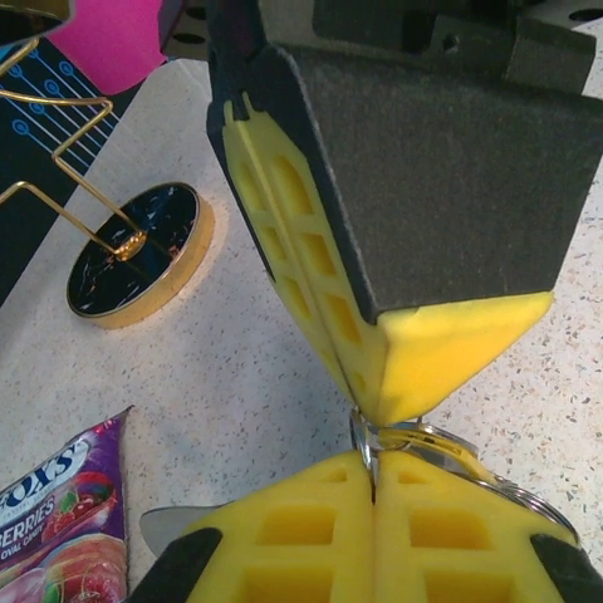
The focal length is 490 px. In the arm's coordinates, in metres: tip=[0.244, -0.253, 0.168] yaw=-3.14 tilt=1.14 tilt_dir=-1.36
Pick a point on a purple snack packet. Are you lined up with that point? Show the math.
Purple snack packet: at (47, 537)
Where the gripper would land if lowered vertically: (524, 575)
Error right in the image ≈ -0.271 m
Error up in the image ≈ 0.025 m
Image right, in the arm's axes = (cos(yaw), sin(yaw)) = (cos(-3.14), sin(-3.14)) = (-1.000, -0.002)
Image up, in the arm's axes = (-sin(yaw), cos(yaw)) = (0.002, -1.000)
Move = error right × image right + error up × image up = -0.271 × (-1.000, -0.002) + 0.025 × (0.002, -1.000) = (0.271, -0.024) m
Goal = tip + move = (0.244, -0.253) + (0.271, -0.024) = (0.515, -0.277) m
Distance to move = √(0.271² + (-0.024)²) = 0.272 m
Lined up (within 0.02 m)? 0.272 ≥ 0.02, so no
